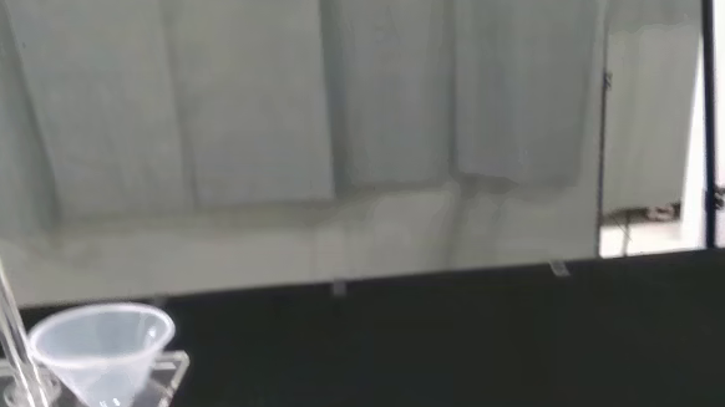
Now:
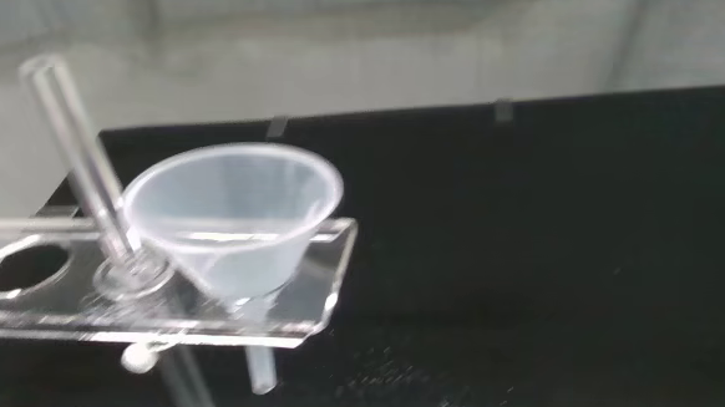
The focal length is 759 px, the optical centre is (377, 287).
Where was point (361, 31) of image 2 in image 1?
[235, 226]
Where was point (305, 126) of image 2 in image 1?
[180, 301]
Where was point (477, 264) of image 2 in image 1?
[308, 401]
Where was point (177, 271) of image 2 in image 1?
[62, 388]
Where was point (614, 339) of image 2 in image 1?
out of view
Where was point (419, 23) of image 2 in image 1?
[283, 220]
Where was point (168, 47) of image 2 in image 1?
[66, 239]
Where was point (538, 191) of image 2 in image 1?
[359, 346]
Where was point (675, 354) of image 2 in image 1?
out of view
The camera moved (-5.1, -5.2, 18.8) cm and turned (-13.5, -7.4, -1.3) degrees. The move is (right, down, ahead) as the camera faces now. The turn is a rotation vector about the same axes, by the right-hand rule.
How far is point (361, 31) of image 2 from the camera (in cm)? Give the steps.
Same point in image 1: (235, 226)
Lens distortion: small
Without the rotation = (235, 226) rotated by (13.5, 7.4, 1.3) degrees = (334, 39)
Parallax in x = 334 - 361 = -27 px
Pixels from centre = 334 - 377 = -43 px
Depth = (focal length * move right - pixels from centre * move ahead) / parallax = (759 * (-5.1) - (-43) * 18.8) / (-27) = (-3870.9 - (-808.4)) / (-27) = -3062.5 / (-27) = 113.4 cm
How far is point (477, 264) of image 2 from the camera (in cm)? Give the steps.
Same point in image 1: (308, 401)
Lens distortion: small
Without the rotation = (308, 401) rotated by (13.5, 7.4, 1.3) degrees = (406, 220)
Parallax in x = 406 - 477 = -71 px
Pixels from centre = 406 - 377 = 29 px
Depth = (focal length * move right - pixels from centre * move ahead) / parallax = (759 * (-5.1) - 29 * 18.8) / (-71) = (-3870.9 - 545.2) / (-71) = -4416.1 / (-71) = 62.2 cm
